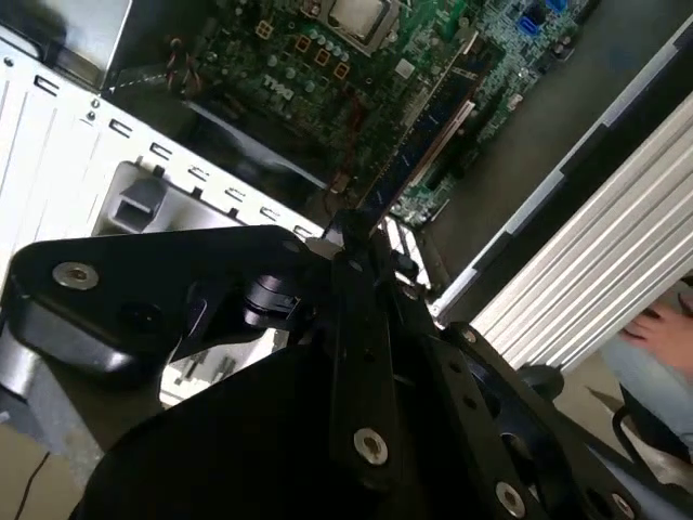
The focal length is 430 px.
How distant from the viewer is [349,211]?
156 millimetres

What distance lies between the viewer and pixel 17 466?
1.762 m

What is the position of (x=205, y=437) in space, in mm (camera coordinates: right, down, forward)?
(-20, 26, 61)

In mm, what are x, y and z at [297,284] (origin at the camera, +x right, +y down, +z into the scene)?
(-12, 6, 105)

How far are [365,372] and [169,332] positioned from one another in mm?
34

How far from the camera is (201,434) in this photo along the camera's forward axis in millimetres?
61

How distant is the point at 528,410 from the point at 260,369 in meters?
0.060

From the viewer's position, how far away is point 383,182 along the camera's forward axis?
15.9 centimetres

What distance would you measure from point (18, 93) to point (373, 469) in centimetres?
45.9

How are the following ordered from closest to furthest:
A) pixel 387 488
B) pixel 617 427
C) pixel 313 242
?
pixel 387 488
pixel 313 242
pixel 617 427

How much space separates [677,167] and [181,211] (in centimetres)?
48.6

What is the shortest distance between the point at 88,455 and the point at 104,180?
16.31 inches

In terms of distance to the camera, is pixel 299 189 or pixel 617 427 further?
pixel 617 427

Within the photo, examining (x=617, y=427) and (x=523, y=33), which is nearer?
(x=523, y=33)

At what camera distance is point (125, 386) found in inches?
2.60

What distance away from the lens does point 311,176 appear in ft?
0.829

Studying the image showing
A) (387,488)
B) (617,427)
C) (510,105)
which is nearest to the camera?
(387,488)

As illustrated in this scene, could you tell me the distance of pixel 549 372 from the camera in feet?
1.754

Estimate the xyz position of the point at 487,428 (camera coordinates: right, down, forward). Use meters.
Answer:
(0.026, 0.031, 0.077)

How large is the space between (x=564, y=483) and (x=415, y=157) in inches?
4.14

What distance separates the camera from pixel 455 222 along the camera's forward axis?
376 millimetres

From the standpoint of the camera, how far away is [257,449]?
0.063 metres

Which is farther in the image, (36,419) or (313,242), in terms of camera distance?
(313,242)
